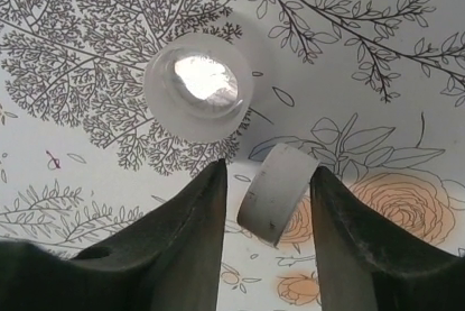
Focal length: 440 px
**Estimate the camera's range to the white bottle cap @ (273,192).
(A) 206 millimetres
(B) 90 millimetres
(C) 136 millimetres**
C

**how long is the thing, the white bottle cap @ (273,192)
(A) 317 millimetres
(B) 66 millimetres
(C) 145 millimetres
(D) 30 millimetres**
D

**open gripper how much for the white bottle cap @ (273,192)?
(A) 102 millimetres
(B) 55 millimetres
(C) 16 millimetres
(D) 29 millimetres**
C

